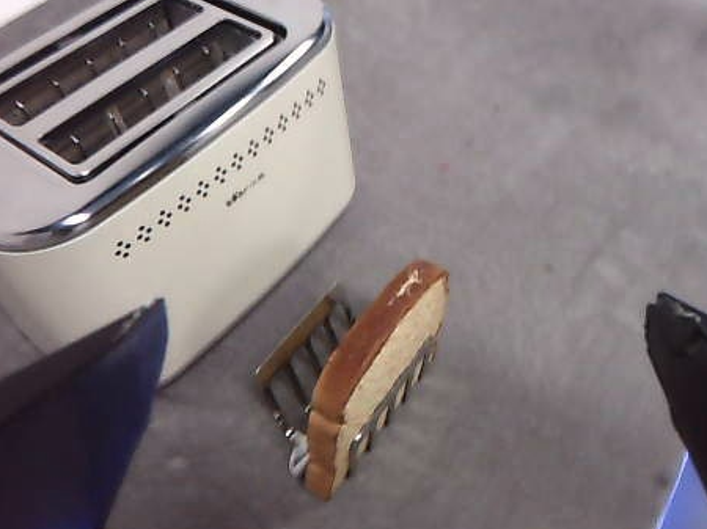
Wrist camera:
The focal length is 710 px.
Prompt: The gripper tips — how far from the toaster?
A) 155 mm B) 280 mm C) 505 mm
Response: B)

